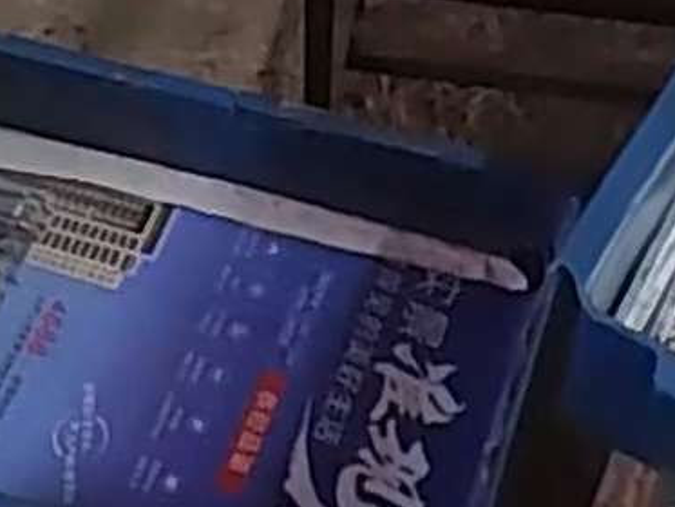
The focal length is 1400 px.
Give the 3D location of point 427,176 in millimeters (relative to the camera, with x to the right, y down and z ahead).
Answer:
(49, -42, 790)

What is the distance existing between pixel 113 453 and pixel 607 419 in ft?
1.186

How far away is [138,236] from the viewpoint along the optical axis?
80.9 cm

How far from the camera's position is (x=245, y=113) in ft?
2.560

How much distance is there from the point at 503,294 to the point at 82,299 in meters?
0.241

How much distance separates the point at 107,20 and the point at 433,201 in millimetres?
543

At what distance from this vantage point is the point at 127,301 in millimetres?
802

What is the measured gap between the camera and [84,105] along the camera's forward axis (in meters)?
0.811

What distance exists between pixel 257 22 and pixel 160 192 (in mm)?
418

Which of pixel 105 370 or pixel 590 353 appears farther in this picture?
pixel 105 370

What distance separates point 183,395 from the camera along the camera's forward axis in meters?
0.766

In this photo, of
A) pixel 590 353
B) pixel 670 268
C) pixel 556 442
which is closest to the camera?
pixel 590 353

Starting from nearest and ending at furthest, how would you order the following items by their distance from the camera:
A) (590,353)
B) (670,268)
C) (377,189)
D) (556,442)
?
(590,353)
(670,268)
(556,442)
(377,189)

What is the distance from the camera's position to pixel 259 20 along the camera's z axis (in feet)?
3.978

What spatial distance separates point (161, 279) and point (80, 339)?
5.8 cm

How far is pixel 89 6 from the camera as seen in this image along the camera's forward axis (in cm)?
125.2

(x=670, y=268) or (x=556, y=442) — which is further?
(x=556, y=442)

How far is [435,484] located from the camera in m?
0.750

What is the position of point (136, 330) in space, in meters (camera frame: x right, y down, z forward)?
(-0.114, 0.044, 0.788)

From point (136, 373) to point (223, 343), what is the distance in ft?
0.170

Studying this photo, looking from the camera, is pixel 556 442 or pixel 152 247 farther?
pixel 152 247

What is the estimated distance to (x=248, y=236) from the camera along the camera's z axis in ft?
2.687

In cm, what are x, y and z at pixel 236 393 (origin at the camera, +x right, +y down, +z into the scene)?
(-5.6, 7.7, 76.8)
